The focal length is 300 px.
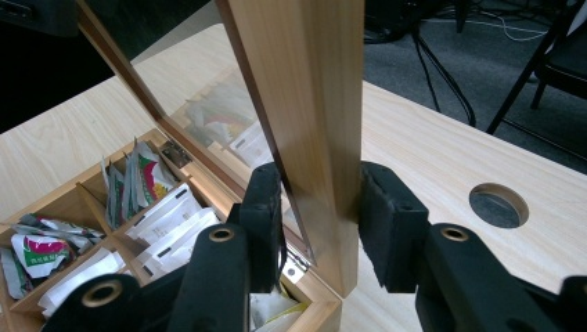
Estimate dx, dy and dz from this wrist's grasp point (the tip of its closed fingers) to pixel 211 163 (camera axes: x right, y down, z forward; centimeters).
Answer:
(-7.5, -0.8, 13.0)

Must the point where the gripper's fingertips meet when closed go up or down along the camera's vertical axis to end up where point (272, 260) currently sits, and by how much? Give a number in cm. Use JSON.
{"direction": "down", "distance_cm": 1.7}

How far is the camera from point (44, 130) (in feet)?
1.386

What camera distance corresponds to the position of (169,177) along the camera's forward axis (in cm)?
27.5

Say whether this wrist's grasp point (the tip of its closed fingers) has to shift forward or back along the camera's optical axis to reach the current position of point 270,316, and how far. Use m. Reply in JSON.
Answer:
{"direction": "forward", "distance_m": 0.085}

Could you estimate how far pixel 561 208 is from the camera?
276 mm

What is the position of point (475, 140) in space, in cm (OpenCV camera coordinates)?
(20.5, -2.8, 33.6)

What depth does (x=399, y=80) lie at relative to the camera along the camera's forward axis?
1.416 m

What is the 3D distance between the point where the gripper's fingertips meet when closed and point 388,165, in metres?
0.234

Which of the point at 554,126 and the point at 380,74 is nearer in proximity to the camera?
the point at 554,126

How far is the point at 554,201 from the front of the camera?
280 mm

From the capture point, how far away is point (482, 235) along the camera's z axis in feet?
0.872

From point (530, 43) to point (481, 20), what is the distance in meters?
0.313

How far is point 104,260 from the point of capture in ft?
0.708

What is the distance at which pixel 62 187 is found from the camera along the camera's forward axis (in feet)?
0.820

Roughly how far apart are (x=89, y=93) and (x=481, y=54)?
167.2cm

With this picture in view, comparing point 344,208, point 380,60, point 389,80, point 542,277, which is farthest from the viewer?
point 380,60

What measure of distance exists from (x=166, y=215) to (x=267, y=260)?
0.608 ft

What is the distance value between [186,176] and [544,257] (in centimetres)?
30.5

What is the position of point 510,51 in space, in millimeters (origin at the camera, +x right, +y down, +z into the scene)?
(1069, -560, 1468)

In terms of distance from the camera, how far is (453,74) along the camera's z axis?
4.626ft

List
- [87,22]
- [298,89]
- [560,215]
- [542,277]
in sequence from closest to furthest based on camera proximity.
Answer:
1. [298,89]
2. [87,22]
3. [542,277]
4. [560,215]

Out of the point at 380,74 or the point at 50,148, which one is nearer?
the point at 50,148

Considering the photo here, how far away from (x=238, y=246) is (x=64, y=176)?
0.399 m

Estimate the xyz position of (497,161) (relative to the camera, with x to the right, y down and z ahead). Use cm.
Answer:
(21.6, -0.5, 31.6)

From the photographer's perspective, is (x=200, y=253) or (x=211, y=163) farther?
(x=211, y=163)

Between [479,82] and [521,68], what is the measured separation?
0.228 meters
